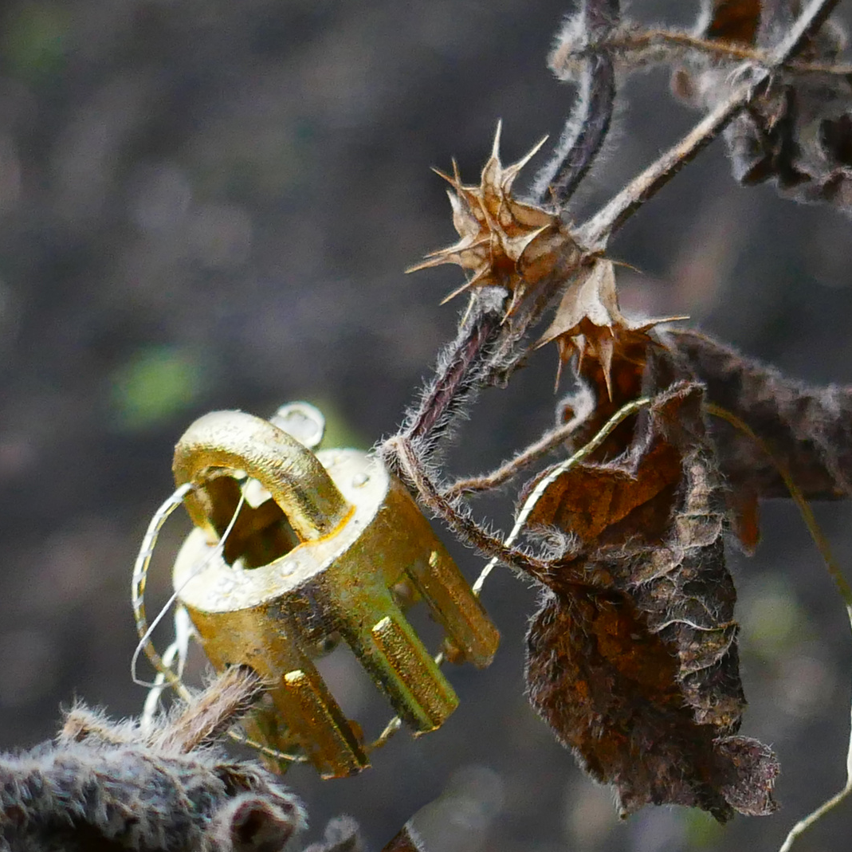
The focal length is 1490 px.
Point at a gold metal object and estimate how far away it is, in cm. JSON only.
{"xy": [317, 578], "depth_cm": 6.5}
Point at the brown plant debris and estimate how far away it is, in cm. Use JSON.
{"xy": [647, 623], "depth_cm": 6.9}
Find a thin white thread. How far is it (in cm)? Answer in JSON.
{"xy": [172, 599], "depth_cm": 6.9}
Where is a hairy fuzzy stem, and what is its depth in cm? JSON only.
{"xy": [456, 515], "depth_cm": 6.8}
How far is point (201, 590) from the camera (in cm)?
6.8
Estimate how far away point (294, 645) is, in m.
0.066
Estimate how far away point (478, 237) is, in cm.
7.1
